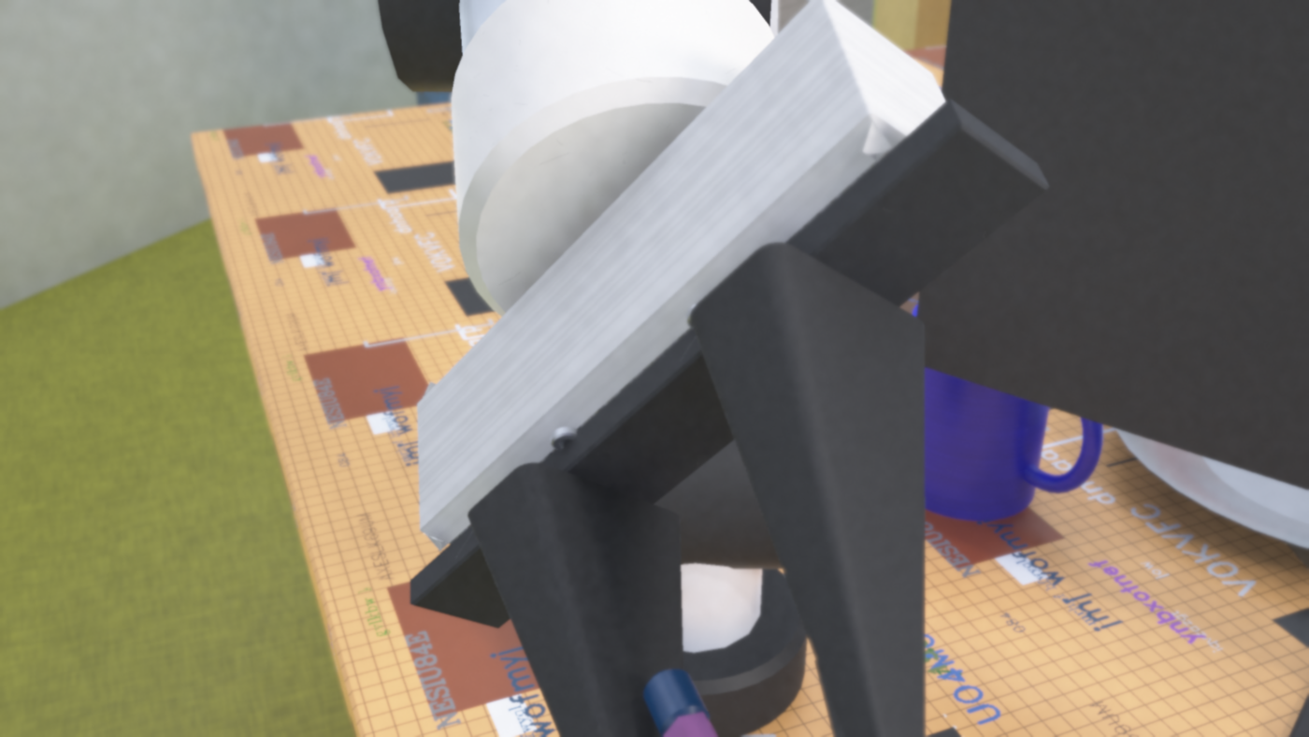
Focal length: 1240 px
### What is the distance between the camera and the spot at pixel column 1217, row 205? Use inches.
About 18.7 inches

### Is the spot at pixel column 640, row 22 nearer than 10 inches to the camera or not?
Yes

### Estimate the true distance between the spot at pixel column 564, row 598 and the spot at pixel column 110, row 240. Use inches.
About 117.4 inches

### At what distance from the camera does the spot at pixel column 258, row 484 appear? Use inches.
About 81.3 inches

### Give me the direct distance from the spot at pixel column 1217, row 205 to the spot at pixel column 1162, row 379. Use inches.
About 3.1 inches

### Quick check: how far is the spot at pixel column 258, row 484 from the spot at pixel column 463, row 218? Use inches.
About 77.3 inches

